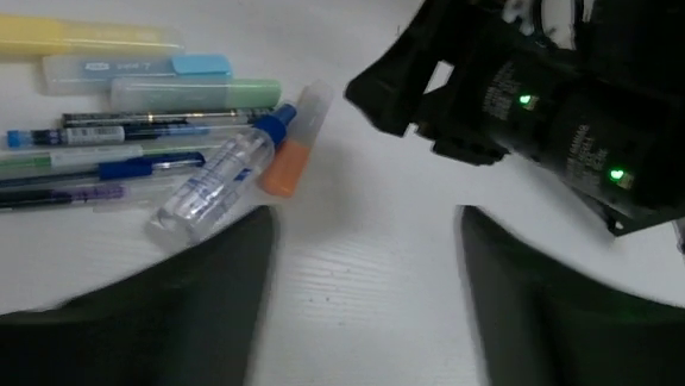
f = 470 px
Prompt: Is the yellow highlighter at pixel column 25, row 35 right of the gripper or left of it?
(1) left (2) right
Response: (1)

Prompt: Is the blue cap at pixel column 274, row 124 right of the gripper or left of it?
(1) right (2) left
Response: (2)

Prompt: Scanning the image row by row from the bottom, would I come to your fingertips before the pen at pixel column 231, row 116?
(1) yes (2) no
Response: (1)

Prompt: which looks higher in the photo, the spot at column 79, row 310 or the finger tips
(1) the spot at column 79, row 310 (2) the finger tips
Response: (2)

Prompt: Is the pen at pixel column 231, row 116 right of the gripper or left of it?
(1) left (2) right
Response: (1)

